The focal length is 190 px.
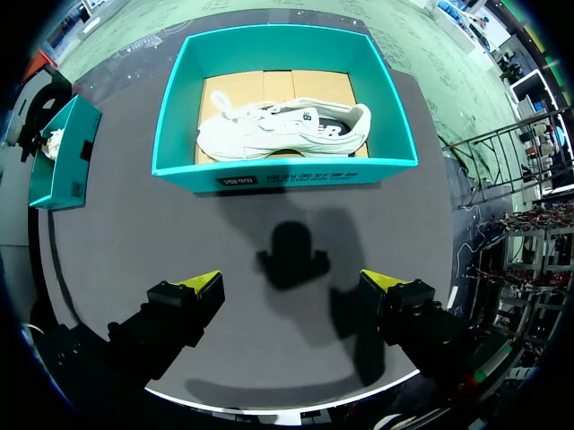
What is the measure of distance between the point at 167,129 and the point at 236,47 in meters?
0.232

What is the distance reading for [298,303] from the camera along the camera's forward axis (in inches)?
13.01

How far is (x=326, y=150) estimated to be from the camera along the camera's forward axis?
0.279 metres

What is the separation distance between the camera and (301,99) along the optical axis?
25.6cm

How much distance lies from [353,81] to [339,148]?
0.236 meters

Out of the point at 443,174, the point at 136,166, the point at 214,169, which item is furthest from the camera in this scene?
the point at 443,174

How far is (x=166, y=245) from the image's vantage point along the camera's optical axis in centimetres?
31.7

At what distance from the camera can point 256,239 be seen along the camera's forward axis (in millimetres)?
335

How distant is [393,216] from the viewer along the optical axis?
364mm

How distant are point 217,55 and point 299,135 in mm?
281

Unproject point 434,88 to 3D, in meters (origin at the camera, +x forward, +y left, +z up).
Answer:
(1.356, -1.608, 1.328)

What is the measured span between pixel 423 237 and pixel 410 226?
5.6 centimetres

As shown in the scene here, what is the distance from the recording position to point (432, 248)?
1.212 feet

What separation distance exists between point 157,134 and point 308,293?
0.366 metres

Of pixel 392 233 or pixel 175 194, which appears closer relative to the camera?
pixel 175 194

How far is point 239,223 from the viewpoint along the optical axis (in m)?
0.335

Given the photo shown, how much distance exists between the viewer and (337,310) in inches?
13.21

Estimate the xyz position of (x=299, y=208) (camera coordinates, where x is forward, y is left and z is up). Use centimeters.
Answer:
(34.7, -1.4, -0.3)

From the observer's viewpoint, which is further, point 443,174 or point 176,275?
point 443,174

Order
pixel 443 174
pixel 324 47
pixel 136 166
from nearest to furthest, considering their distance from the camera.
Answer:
pixel 324 47 < pixel 136 166 < pixel 443 174

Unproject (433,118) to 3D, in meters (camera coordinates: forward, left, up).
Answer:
(1.289, -1.356, 0.837)

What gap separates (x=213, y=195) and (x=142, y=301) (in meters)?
0.313
